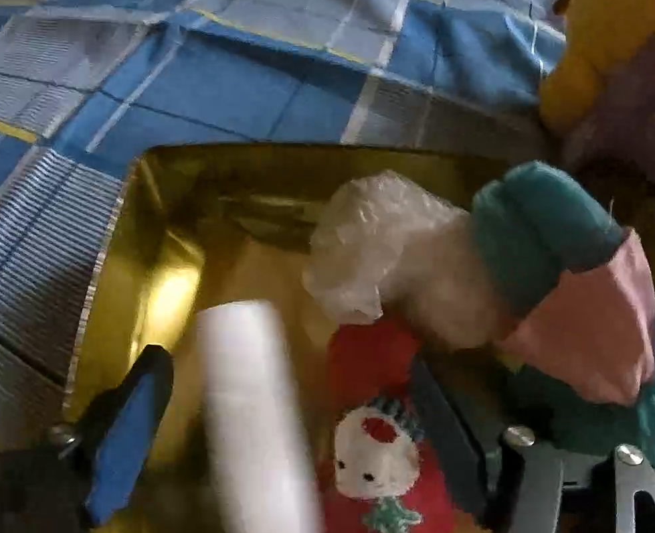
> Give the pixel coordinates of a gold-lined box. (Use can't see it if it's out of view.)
(x=158, y=256)
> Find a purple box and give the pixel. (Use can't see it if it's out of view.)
can't see it
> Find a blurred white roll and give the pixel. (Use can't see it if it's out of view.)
(x=265, y=456)
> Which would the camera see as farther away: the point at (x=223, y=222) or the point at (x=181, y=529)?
the point at (x=223, y=222)
